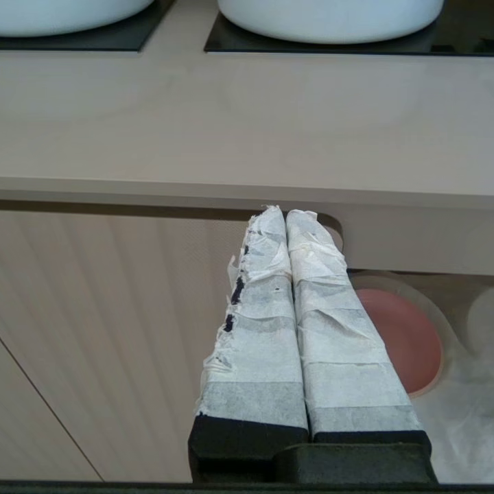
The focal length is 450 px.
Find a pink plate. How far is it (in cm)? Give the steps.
Pixel: (403, 326)
Opposite edges: (386, 291), (433, 384)
Size in pixels = sqrt((433 - 386)**2 + (384 - 291)**2) = 104 px
Actual size ~ 17.6 cm
Depth = focal length * actual size / size in pixels = 450 * 17.6 / 104 = 76.2 cm
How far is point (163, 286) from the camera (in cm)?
45.6
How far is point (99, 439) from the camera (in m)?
0.778
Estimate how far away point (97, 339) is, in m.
0.542
